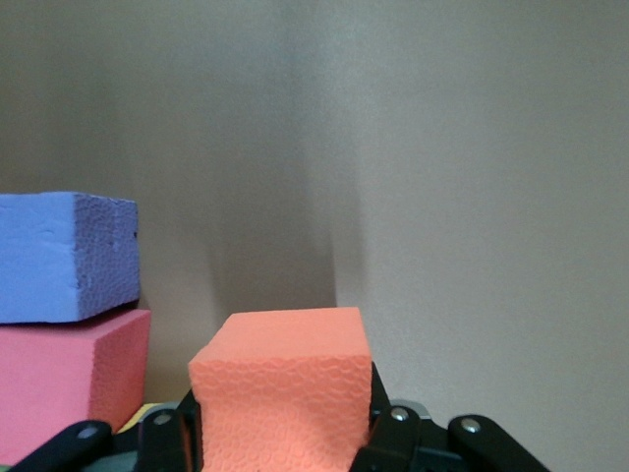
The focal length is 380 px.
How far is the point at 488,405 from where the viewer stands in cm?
22.5

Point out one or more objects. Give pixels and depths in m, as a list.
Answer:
- orange cube [283,388]: 0.118 m

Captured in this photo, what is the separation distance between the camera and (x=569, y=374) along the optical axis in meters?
0.225

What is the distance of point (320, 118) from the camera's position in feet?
0.740

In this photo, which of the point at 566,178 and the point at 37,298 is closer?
the point at 37,298

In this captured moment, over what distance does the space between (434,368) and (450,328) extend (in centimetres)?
2.5

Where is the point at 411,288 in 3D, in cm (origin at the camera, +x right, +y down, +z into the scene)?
(5.6, 3.0, 22.6)

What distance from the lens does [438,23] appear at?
0.738 feet

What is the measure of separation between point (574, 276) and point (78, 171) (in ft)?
0.993

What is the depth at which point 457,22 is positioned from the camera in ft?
0.738

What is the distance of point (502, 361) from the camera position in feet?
0.740

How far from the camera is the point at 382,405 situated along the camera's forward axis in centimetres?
11.9

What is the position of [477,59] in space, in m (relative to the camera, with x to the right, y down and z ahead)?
(0.096, -0.106, 0.225)

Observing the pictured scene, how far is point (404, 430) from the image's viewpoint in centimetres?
10.5

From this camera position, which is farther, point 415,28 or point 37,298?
point 415,28

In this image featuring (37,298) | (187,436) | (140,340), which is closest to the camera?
(187,436)

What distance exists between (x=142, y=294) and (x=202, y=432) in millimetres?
127

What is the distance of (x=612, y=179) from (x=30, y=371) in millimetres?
320
